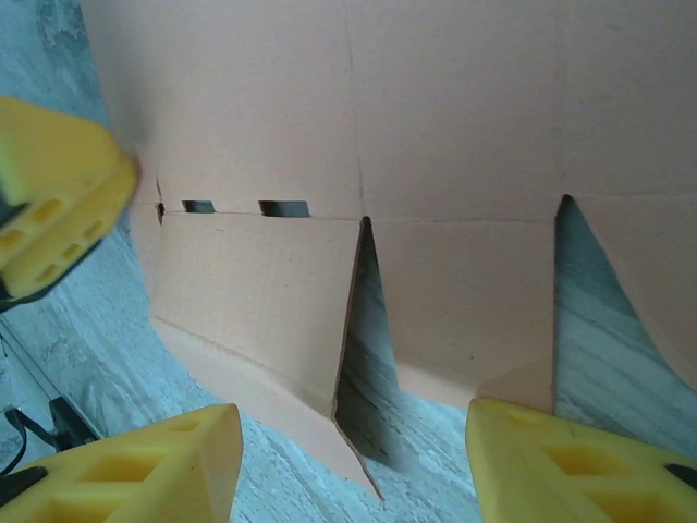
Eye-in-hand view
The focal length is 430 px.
1. Between pixel 260,235 and pixel 369,131, which is nearer the lens?
(A) pixel 260,235 (B) pixel 369,131
(B) pixel 369,131
2. Estimate the true distance between pixel 569,294 and pixel 529,192. No need to be exact.
0.02 m
3. Which has more distance from the camera: pixel 323,262 or pixel 575,433?
(A) pixel 323,262 (B) pixel 575,433
(A) pixel 323,262
4. How far away does pixel 476,283 sit from the point where this was shot?
(A) 0.05 m (B) 0.09 m
(B) 0.09 m
5. Depth estimate for pixel 529,192, please.
(A) 0.14 m (B) 0.08 m
(B) 0.08 m
